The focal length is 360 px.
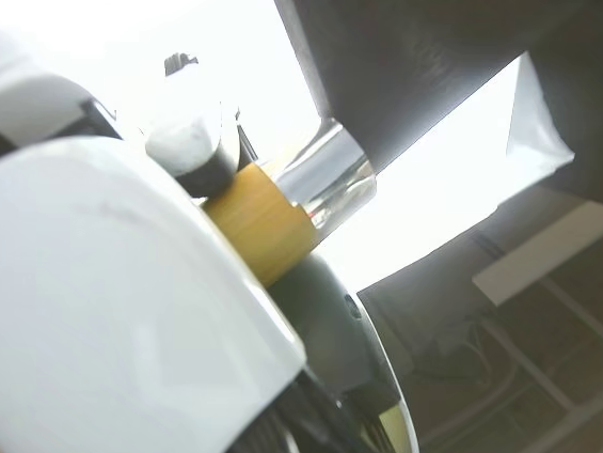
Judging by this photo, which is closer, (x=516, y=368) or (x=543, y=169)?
(x=543, y=169)

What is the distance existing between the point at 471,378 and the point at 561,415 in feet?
1.448

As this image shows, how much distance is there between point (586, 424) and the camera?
4.637 ft

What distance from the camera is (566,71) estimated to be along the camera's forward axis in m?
0.480

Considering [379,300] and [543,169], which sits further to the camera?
[379,300]

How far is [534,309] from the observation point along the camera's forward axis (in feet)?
5.584

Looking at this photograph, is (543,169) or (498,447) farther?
(498,447)

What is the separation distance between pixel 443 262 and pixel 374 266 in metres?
1.228

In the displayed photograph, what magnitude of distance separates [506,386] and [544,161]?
5.458 feet

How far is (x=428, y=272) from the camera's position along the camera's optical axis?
5.792 ft

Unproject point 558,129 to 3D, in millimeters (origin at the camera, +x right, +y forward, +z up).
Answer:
(420, 556, 159)

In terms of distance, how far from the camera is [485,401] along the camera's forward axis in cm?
175.5

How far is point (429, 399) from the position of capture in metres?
1.839

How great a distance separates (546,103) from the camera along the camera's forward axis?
530 mm

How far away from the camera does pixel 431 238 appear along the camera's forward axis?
0.667m

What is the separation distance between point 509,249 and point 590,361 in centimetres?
69.6

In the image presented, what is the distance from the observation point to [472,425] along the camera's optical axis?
5.659ft

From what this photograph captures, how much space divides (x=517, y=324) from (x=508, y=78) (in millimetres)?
1672

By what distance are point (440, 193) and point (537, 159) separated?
17.6 centimetres

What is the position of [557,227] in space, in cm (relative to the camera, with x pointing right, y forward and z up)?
(124.8, 162.8, 0.2)

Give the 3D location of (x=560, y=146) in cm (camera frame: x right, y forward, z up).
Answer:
(43.2, 56.5, 13.4)
